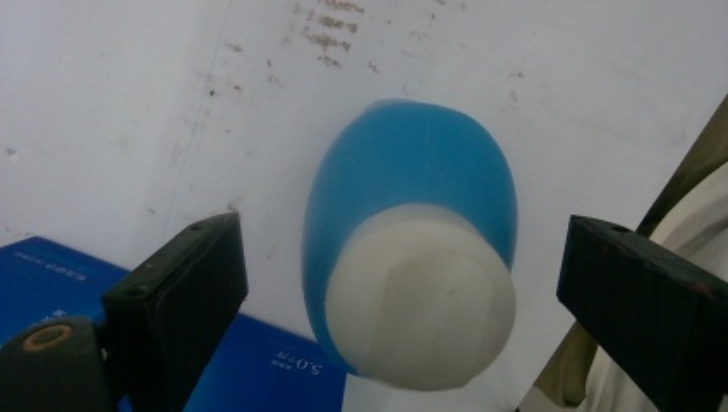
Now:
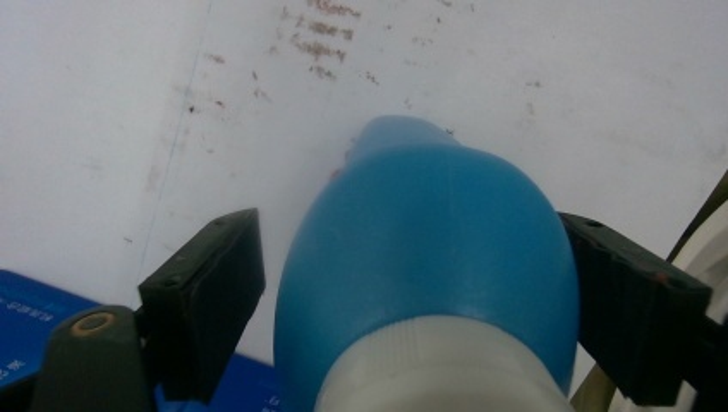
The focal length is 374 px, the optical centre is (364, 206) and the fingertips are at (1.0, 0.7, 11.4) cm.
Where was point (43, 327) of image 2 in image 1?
[78, 285]
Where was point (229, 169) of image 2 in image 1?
[245, 147]
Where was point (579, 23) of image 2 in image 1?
[557, 21]
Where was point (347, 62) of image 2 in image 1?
[352, 53]
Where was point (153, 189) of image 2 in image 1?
[176, 165]
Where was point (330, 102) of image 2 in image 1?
[336, 87]
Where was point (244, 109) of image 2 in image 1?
[259, 93]
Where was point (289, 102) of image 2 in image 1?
[299, 87]
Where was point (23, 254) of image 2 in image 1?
[57, 223]
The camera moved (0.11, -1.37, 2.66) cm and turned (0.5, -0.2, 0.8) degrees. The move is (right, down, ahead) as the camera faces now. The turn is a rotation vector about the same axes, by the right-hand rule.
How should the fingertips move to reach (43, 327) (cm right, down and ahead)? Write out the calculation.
Same point in image 1: (78, 285)
Lens distortion: small
Without the rotation = (78, 285) rotated by (-0.5, 0.2, -0.8) degrees = (81, 292)
Disparity in x = 81 - 43 = 38 px
Pixels from centre = 81 - 364 = -283 px
Depth = (focal length · move right - pixels from centre · move ahead) / disparity = (374 · 0.11 - (-283) · 2.66) / 38 = (41.14 - (-752.78)) / 38 = 793.92 / 38 = 20.9 cm
Right of the camera ≈ -18.1 cm
Down from the camera ≈ 6.8 cm
Offset = (right, down, depth) - fingertips = (-18.1, 6.8, 20.9) - (1.0, 0.7, 11.4) = (-19.1, 6.1, 9.5) cm
Would closing now pinch that exact spot? no
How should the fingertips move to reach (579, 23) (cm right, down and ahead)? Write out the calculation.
Same point in image 1: (557, 21)
Lens distortion: small
Without the rotation = (557, 21) rotated by (-0.5, 0.2, -0.8) degrees = (555, 22)
Disparity in x = 555 - 579 = -24 px
Pixels from centre = 555 - 364 = 191 px
Depth = (focal length · move right - pixels from centre · move ahead) / disparity = (374 · 0.11 - 191 · 2.66) / (-24) = (41.14 - 508.06) / (-24) = -466.92 / (-24) = 19.5 cm
Right of the camera ≈ 11.4 cm
Down from the camera ≈ -9.7 cm
Offset = (right, down, depth) - fingertips = (11.4, -9.7, 19.5) - (1.0, 0.7, 11.4) = (10.4, -10.4, 8.1) cm
Would closing now pinch that exact spot? no
